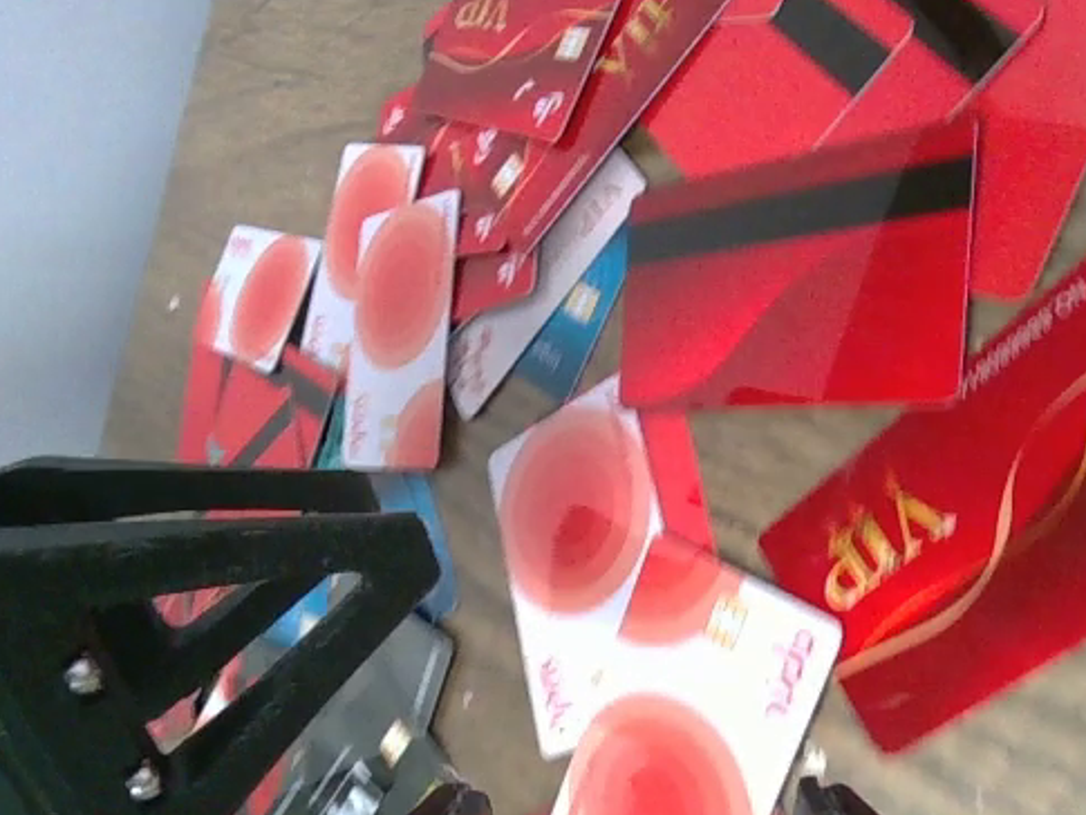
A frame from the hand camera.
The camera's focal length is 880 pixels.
If the red credit card at (802, 280) were picked up and set down at the gold-printed red card at (513, 52), it would have traveled across the image to the left.
Taking the blue card at (554, 363) as reference, the red credit card at (802, 280) appears on the right side in the photo.
the on-screen vertical direction for getting the blue card at (554, 363) to the gold-printed red card at (513, 52) is up
The vertical direction in the picture that takes the gold-printed red card at (513, 52) to the red credit card at (802, 280) is down.
